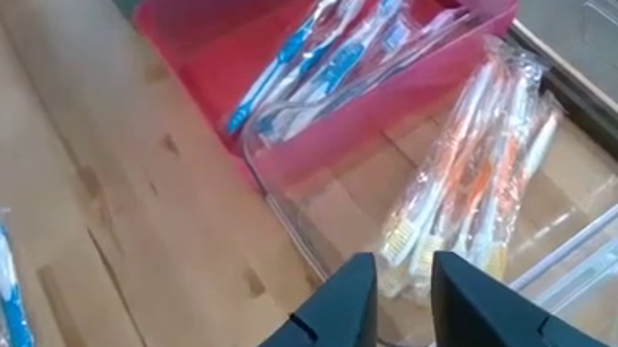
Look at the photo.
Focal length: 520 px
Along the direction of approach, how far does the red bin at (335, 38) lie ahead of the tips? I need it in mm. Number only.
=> 369
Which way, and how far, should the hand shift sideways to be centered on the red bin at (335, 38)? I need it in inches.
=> 1.5 left
